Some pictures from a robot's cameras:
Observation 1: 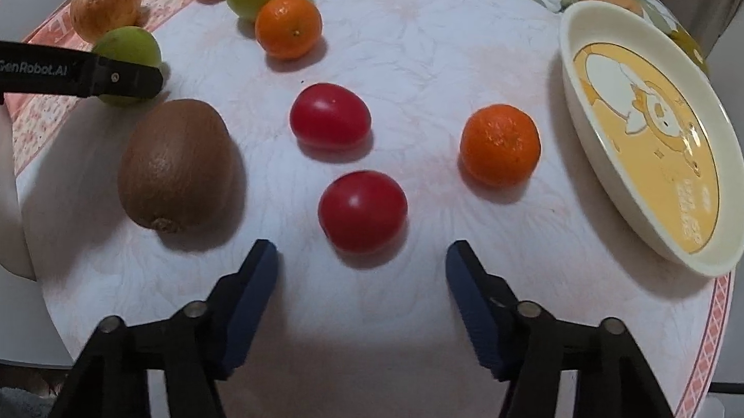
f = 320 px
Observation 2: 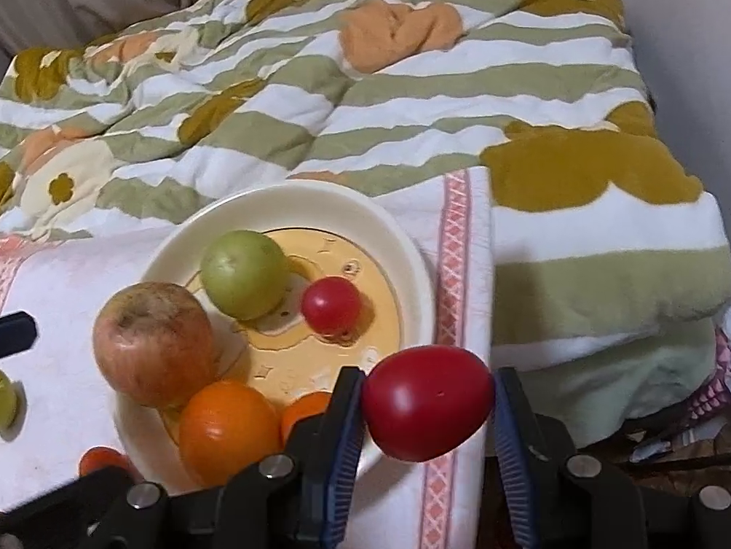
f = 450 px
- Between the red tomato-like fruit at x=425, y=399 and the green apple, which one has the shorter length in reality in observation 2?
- the red tomato-like fruit
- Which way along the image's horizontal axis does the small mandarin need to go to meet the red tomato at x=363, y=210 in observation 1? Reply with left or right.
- left
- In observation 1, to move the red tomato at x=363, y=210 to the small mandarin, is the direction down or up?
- up
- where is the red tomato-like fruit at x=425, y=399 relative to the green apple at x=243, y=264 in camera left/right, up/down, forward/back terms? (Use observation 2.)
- right by 95 millimetres; down by 33 millimetres; back by 119 millimetres
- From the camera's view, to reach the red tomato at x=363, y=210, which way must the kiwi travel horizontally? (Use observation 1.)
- right
